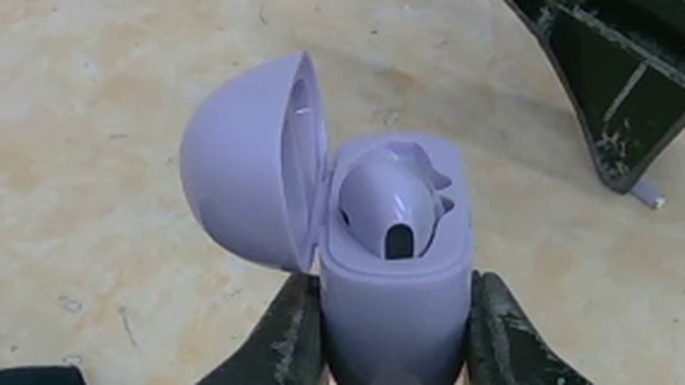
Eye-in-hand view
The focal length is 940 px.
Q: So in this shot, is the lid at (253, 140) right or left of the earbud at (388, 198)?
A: left
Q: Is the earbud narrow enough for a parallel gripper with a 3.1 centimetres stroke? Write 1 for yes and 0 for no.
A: 1
